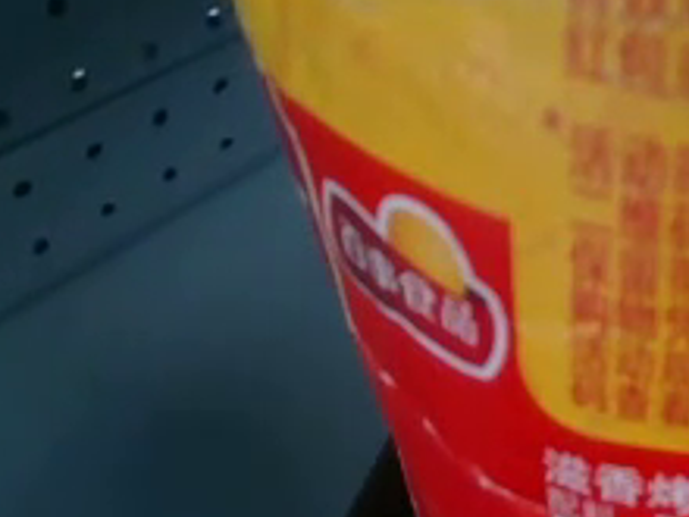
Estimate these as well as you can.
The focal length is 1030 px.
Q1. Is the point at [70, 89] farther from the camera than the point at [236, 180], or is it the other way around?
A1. the point at [236, 180]

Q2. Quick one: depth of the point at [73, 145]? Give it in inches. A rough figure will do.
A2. 13 inches

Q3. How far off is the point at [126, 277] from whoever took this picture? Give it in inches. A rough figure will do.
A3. 14 inches

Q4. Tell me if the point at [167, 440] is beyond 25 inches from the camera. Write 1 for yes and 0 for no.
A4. 0

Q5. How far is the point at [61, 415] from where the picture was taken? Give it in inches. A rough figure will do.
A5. 13 inches

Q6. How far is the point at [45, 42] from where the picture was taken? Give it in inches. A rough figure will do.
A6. 13 inches

